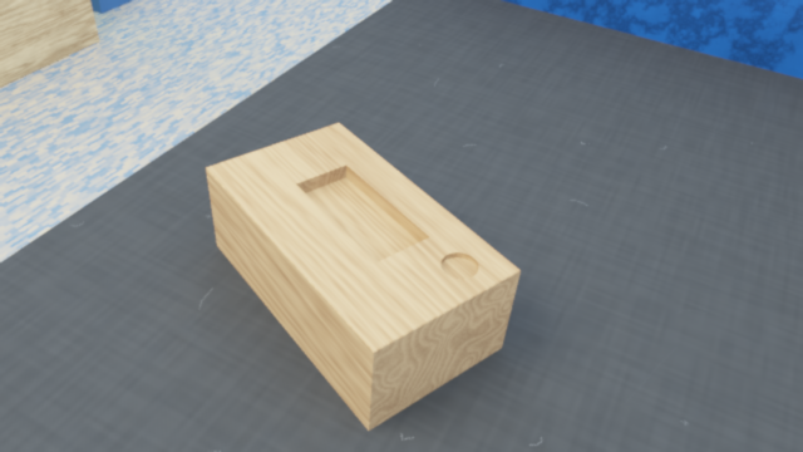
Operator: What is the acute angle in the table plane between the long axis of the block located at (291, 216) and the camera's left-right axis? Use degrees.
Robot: 52°
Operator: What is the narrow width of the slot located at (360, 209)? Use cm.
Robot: 4 centimeters
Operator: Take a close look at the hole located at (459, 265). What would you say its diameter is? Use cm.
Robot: 2 centimeters
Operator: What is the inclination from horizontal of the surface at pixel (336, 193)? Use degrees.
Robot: 0°
